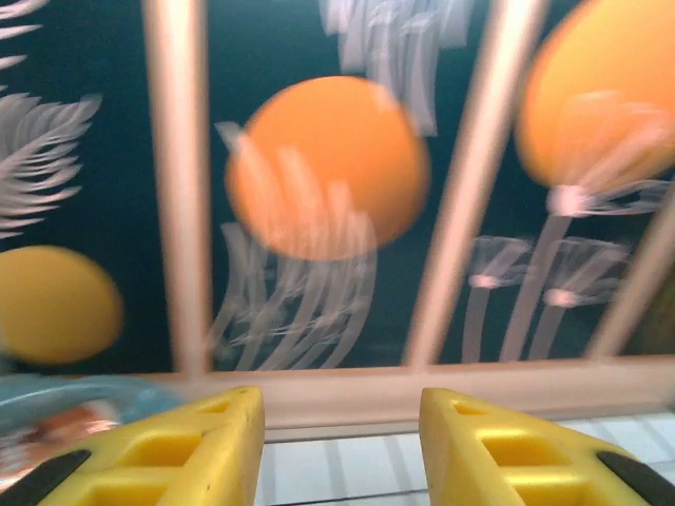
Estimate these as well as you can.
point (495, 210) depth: 22.1 inches
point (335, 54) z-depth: 17.1 inches
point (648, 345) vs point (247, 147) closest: point (247, 147)
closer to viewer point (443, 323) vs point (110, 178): point (110, 178)
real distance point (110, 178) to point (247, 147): 6.1 inches
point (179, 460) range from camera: 2.9 inches
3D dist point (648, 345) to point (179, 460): 36.3 inches
